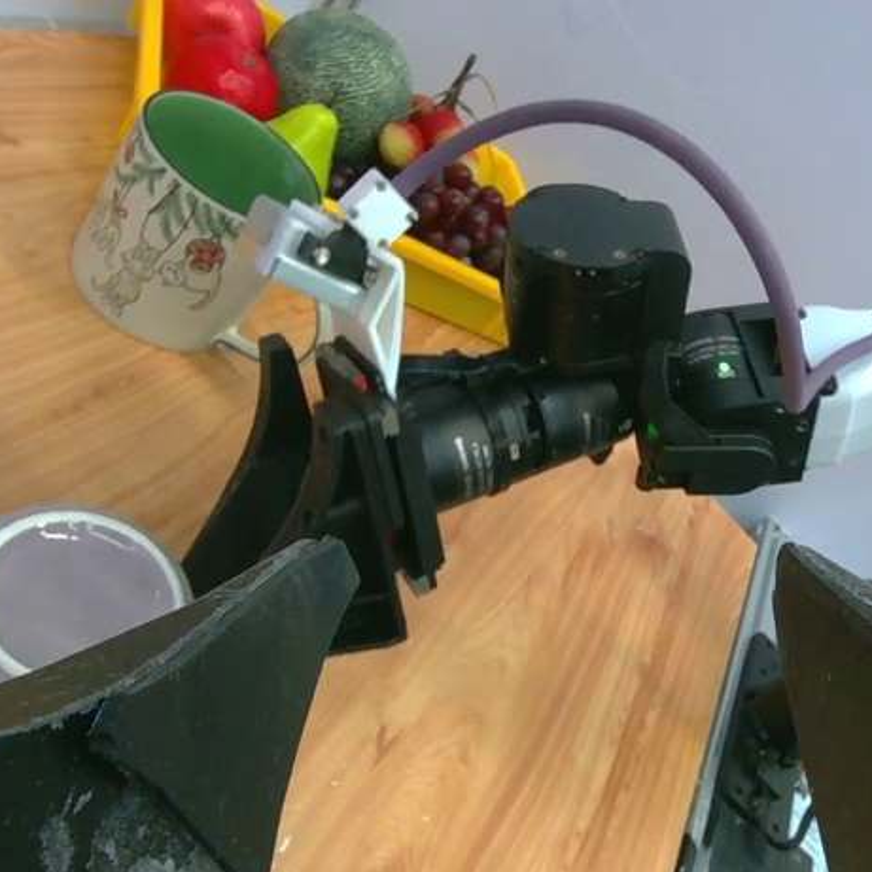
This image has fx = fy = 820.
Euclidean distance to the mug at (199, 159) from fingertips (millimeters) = 382
